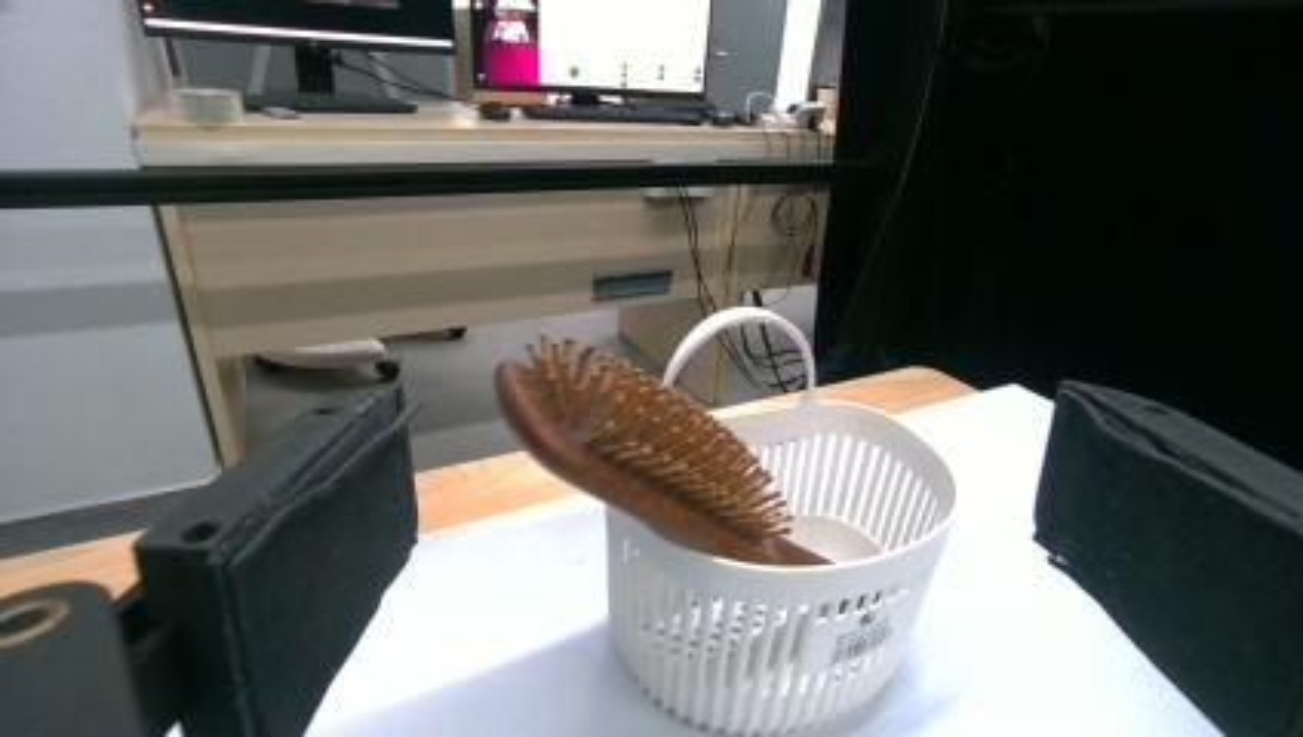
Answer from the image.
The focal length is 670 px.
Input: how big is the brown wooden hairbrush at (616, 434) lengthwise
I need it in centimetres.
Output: Around 12.4 cm, longest side.
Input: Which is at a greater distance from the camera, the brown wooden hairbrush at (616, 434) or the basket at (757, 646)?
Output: The basket.
